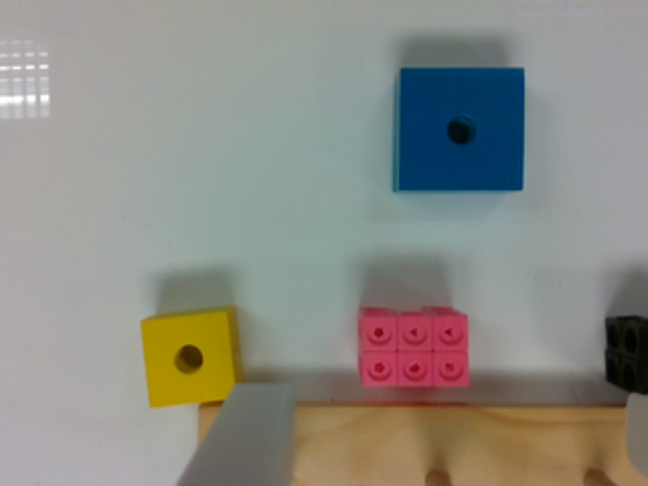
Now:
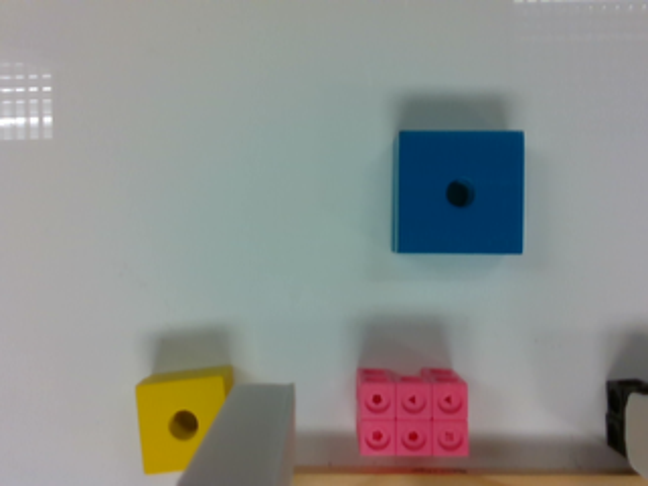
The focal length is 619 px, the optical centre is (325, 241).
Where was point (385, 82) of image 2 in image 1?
[386, 22]
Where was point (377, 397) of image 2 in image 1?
[379, 330]
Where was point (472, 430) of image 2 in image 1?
[473, 364]
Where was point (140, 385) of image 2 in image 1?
[145, 321]
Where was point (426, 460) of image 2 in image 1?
[427, 396]
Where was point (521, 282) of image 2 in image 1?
[521, 221]
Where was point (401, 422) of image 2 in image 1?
[403, 353]
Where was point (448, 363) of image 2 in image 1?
[449, 301]
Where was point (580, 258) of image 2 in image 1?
[579, 197]
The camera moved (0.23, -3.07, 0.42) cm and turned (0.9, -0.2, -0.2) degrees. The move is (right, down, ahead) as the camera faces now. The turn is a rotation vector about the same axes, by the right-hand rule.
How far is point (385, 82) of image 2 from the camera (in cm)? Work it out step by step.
In image 1: (386, 22)
Lens distortion: small
With the camera's turn undone = (386, 22) rotated by (-0.9, 0.2, 0.2) degrees = (389, 33)
Shift in y = 33 - 82 = -49 px
Pixels from centre = 33 - 241 = -208 px
Depth = (focal length * move down - pixels from centre * move ahead) / shift = (619 * (-3.07) - (-208) * 0.42) / (-49) = (-1900.33 - (-87.36)) / (-49) = -1812.97 / (-49) = 37.0 cm
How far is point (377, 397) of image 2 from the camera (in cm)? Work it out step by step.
In image 1: (379, 330)
Lens distortion: small
With the camera's turn undone = (379, 330) rotated by (-0.9, 0.2, 0.2) degrees = (381, 340)
Shift in y = 340 - 397 = -57 px
Pixels from centre = 340 - 241 = 99 px
Depth = (focal length * move down - pixels from centre * move ahead) / shift = (619 * (-3.07) - 99 * 0.42) / (-57) = (-1900.33 - 41.58) / (-57) = -1941.91 / (-57) = 34.1 cm
